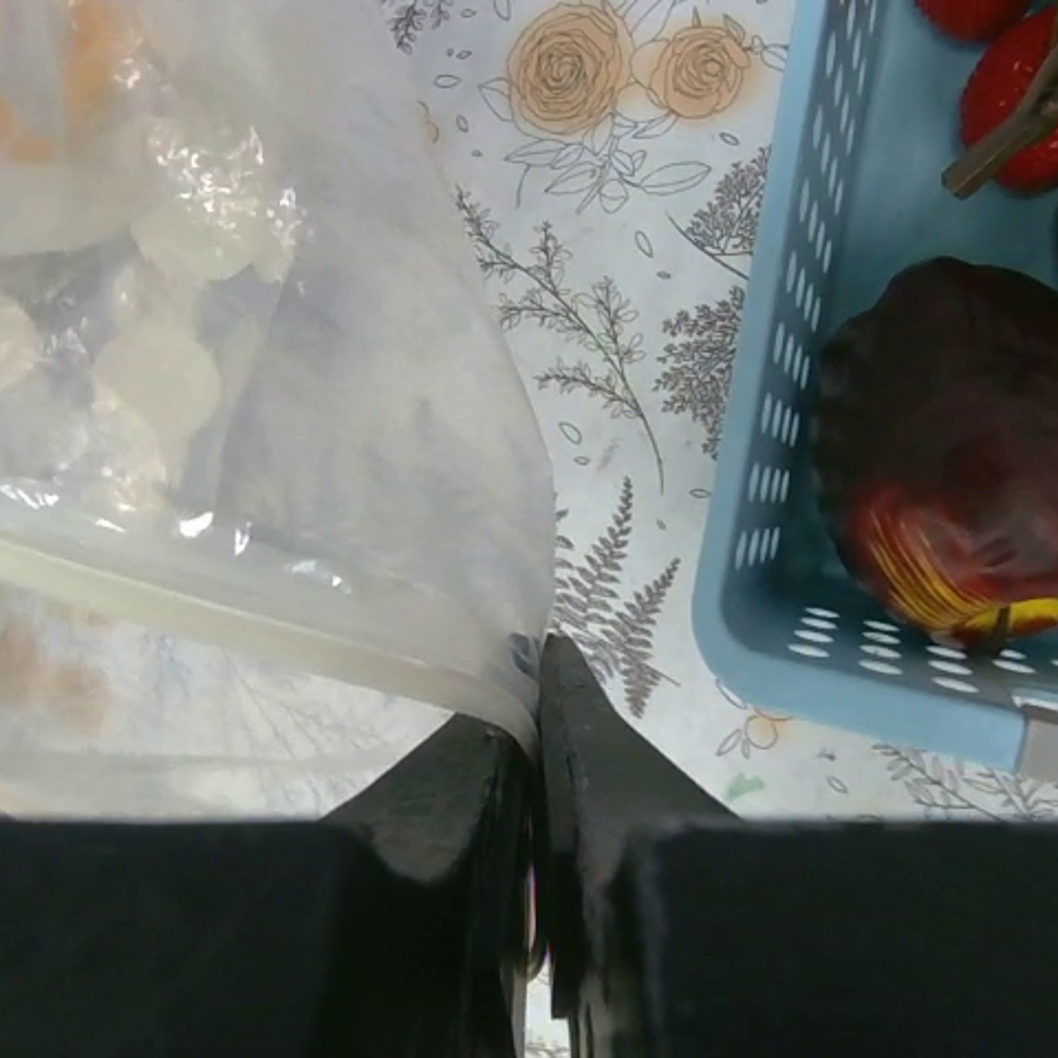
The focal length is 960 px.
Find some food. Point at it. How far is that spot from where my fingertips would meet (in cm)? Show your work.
Where the fingertips would meet: pixel (539, 657), depth ~ 14.9 cm
Food: pixel (999, 472), depth ~ 18.5 cm
Ahead = object depth - fingertip depth = 18.5 - 14.9 = 3.6 cm
Right of the fingertips ~ 9.0 cm
Down from the fingertips ~ -3.1 cm
Total distance = sqrt(ahead**2 + right**2 + down**2) = sqrt(3.6**2 + 9.0**2 + (-3.1)**2) = 10.2 cm
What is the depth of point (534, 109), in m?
0.291
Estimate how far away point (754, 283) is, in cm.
18.8
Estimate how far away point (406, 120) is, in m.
0.303
